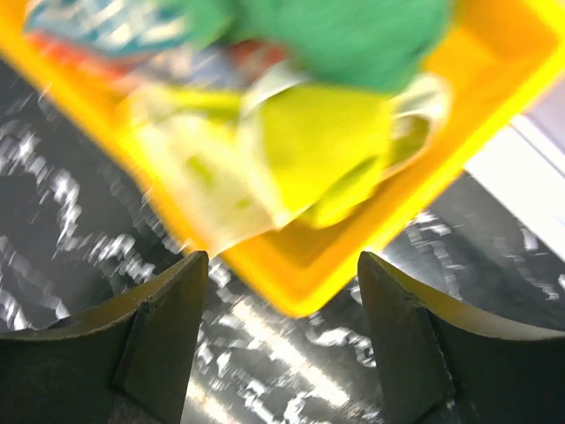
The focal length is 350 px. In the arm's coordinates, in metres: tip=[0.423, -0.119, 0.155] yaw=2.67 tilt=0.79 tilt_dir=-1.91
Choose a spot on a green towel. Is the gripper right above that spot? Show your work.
Green towel: pixel (372, 44)
Where the gripper would land: (305, 225)
Error right in the picture ≈ 0.043 m
Error up in the picture ≈ 0.108 m
Picture right, in the arm's axes = (cos(yaw), sin(yaw)) = (cos(2.67), sin(2.67)) = (-0.891, 0.454)
Picture up, in the arm's axes = (-sin(yaw), cos(yaw)) = (-0.454, -0.891)
Move = error right · picture right + error up · picture up = 0.043 · (-0.891, 0.454) + 0.108 · (-0.454, -0.891) = (-0.087, -0.077) m
New position = tip + move = (0.423, -0.119) + (-0.087, -0.077) = (0.336, -0.196) m
Length of the move = √((-0.087)² + (-0.077)²) = 0.116 m
Lined up (within 0.02 m)? 0.116 ≥ 0.02, so no
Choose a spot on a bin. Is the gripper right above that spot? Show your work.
Bin: pixel (500, 55)
Where the gripper would land: (305, 225)
Error right in the picture ≈ 0.137 m
Error up in the picture ≈ 0.121 m
Picture right, in the arm's axes = (cos(yaw), sin(yaw)) = (cos(2.67), sin(2.67)) = (-0.891, 0.454)
Picture up, in the arm's axes = (-sin(yaw), cos(yaw)) = (-0.454, -0.891)
Move = error right · picture right + error up · picture up = 0.137 · (-0.891, 0.454) + 0.121 · (-0.454, -0.891) = (-0.177, -0.046) m
New position = tip + move = (0.423, -0.119) + (-0.177, -0.046) = (0.246, -0.165) m
Length of the move = √((-0.177)² + (-0.046)²) = 0.183 m
Lined up (within 0.02 m)? 0.183 ≥ 0.02, so no
